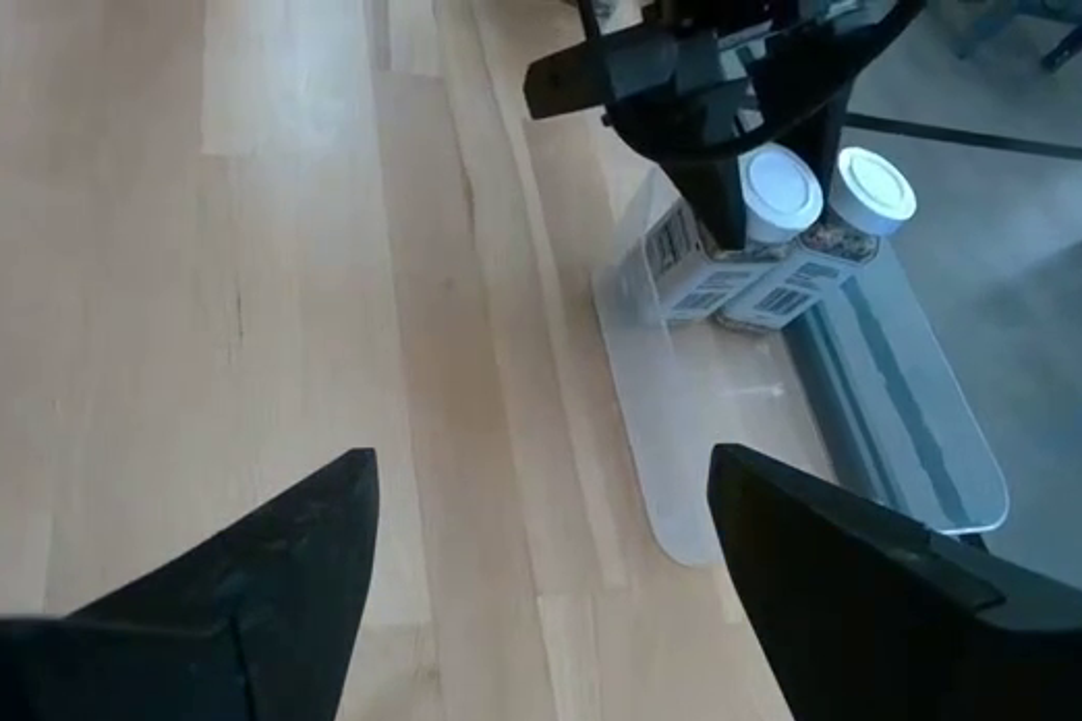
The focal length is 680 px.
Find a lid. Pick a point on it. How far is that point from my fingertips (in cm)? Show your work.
Where the fingertips would meet: at (540, 492), depth ≈ 10.9 cm
Lid: at (875, 204), depth ≈ 30.8 cm
Forward = object depth − fingertip depth = 30.8 − 10.9 = 19.9 cm
Right of the fingertips ≈ 17.4 cm
Down from the fingertips ≈ -9.8 cm
Distance = √(forward² + right² + down²) = √(19.9² + 17.4² + (-9.8)²) = 28.2 cm
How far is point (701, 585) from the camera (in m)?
0.32
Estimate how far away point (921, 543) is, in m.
0.07
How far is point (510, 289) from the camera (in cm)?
36.2
